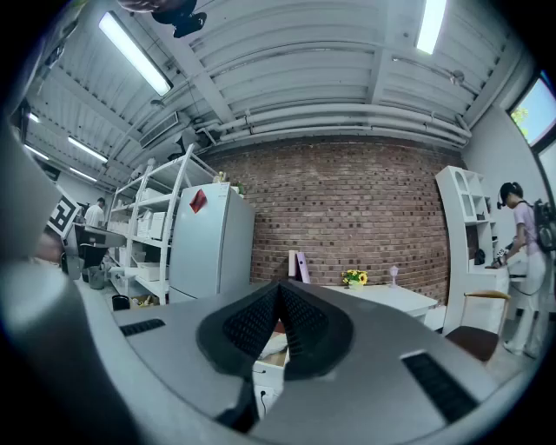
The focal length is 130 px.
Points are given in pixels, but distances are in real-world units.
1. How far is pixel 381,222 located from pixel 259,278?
1.47 m
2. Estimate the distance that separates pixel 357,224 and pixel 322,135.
1.40 m
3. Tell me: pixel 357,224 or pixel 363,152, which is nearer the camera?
pixel 357,224
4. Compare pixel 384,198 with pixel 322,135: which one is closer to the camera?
pixel 384,198
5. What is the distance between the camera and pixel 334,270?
1.20 m
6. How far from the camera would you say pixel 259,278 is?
1.35 m
